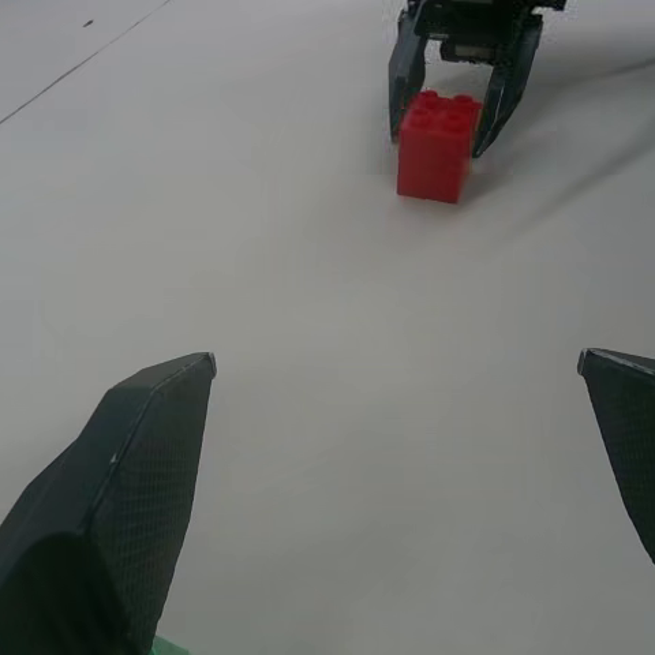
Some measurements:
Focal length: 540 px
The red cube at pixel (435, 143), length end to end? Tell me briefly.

Taking its longest dimension, the red cube at pixel (435, 143) measures about 4.8 centimeters.

